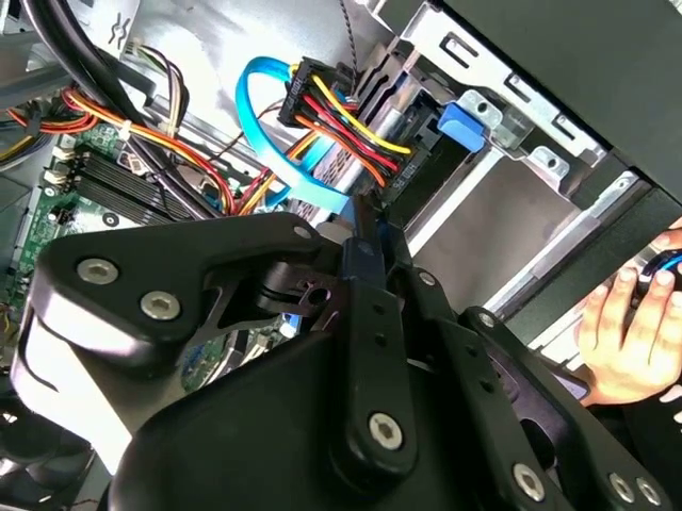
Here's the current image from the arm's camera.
**Question:** Estimate depth: the surface at (x=241, y=282). Reply in plain English.
**Answer:** About 4.1 inches from the camera.

**Question:** The surface at (x=43, y=71) or the surface at (x=546, y=237): which one is farther away from the camera? Reply in plain English.
**Answer:** I'd go with the surface at (x=43, y=71).

**Question:** Need depth of the surface at (x=159, y=232) from the camera. Reply in plain English.
**Answer:** Depth: 3.4 inches.

**Question:** Looking at this photo, what's the depth of the surface at (x=243, y=240)? Reply in plain English.
**Answer:** The surface at (x=243, y=240) sits about 3.8 inches away.

**Question:** Does the camera see the surface at (x=389, y=68) from a shorter distance than the surface at (x=302, y=275)? (yes/no)
**Answer:** no

